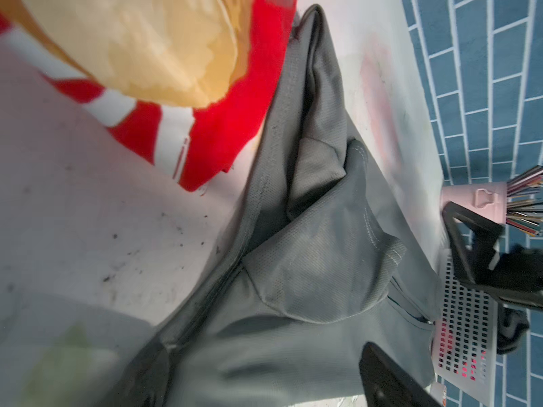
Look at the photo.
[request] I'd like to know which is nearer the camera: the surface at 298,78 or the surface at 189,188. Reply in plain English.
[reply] That would be the surface at 189,188.
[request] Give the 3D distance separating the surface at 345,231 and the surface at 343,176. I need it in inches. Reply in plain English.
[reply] Approximately 1.6 in.
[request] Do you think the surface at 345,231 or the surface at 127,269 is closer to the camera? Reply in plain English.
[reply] The surface at 127,269 sits closer.
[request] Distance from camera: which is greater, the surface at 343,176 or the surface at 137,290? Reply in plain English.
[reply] That's the surface at 343,176.
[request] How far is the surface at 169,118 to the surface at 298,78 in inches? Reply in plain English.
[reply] I'd say 4.4 in.
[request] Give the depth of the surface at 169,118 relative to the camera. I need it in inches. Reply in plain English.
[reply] It's 2.7 in away.
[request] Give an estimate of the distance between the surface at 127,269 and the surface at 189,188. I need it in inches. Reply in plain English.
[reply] Roughly 1.5 in in a straight line.
